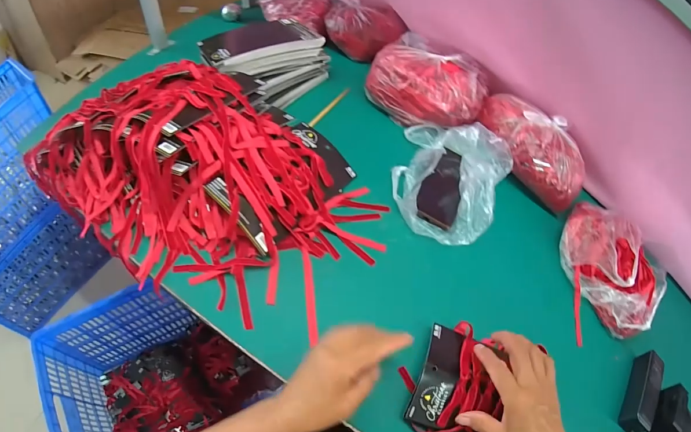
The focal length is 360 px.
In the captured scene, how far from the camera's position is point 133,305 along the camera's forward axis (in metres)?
0.88

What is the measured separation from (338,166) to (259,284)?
237 millimetres

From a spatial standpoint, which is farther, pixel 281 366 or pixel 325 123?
pixel 325 123

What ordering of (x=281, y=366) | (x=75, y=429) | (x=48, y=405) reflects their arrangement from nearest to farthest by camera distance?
(x=281, y=366)
(x=48, y=405)
(x=75, y=429)

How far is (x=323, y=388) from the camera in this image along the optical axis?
31.1cm

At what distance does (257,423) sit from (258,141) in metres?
0.39

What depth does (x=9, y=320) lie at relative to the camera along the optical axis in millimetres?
1076

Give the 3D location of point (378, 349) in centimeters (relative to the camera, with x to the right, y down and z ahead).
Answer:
(3.5, 13.0, 33.2)

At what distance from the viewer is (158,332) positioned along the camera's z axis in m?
1.11

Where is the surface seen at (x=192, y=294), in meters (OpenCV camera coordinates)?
(-0.199, 0.100, 0.424)

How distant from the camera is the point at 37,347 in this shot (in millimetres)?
715

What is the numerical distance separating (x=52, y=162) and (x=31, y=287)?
3.728 feet

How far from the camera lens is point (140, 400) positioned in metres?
0.96

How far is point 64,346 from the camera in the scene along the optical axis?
851 mm

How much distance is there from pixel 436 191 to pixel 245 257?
1.334ft

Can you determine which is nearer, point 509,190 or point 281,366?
point 281,366

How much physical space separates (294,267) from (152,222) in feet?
0.73

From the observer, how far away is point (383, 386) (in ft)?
1.30

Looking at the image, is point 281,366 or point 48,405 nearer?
point 281,366

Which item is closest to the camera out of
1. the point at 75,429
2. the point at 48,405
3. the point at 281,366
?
the point at 281,366

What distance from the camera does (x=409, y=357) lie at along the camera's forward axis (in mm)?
419

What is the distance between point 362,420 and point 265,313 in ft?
0.60

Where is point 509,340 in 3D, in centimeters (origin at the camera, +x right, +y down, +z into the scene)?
(19.8, 13.8, 37.0)
